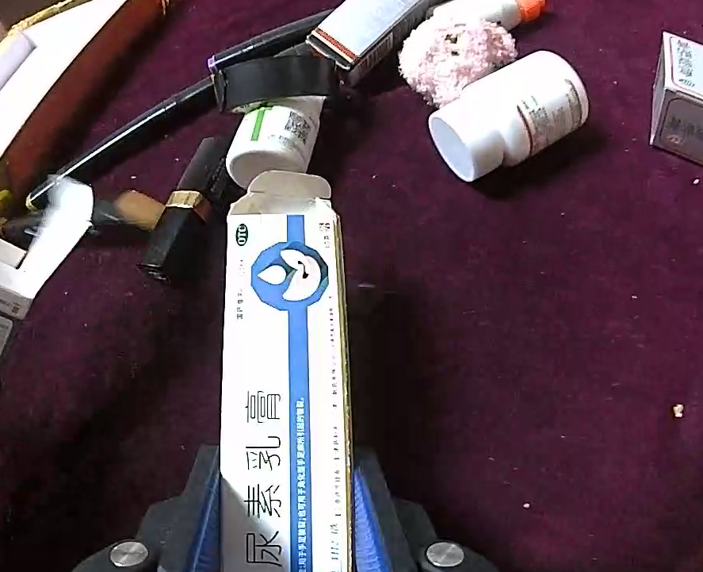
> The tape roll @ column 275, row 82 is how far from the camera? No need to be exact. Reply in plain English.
The estimated depth of the tape roll @ column 275, row 82 from the camera is 19 cm.
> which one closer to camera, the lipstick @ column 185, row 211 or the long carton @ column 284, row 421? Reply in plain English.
Comparing how far the lipstick @ column 185, row 211 and the long carton @ column 284, row 421 are from the camera, the nearer is the long carton.
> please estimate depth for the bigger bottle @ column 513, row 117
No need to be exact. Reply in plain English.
The camera sees the bigger bottle @ column 513, row 117 at a depth of 17 cm.
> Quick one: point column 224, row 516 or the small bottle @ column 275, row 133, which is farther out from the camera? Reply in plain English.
Between the small bottle @ column 275, row 133 and point column 224, row 516, the object deeper in the scene is the small bottle @ column 275, row 133.
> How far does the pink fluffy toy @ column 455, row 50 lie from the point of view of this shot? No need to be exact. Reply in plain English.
The pink fluffy toy @ column 455, row 50 is at a depth of 19 cm.
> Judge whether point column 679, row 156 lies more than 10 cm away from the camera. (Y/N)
Y
